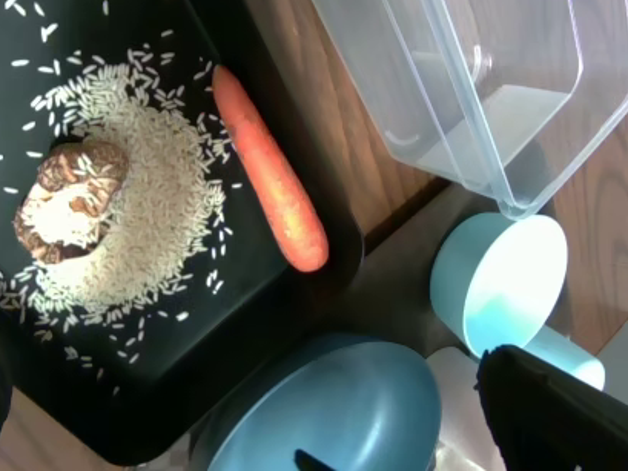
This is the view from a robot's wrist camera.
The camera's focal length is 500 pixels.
[request] Set the gripper width for the carrot: how wide is it? (Unit: millimetres)
[reply] approx. 22 mm
[request] Work out how far the carrot located at (286,204) is from the large blue bowl located at (347,407). (Unit: millimetres)
[reply] approx. 204 mm
[request] What's the end-to-end length of the carrot? (Unit: millimetres)
[reply] approx. 130 mm
[request] Tell me the distance from the viewpoint to the large blue bowl. (Unit: millimetres)
[reply] approx. 395 mm
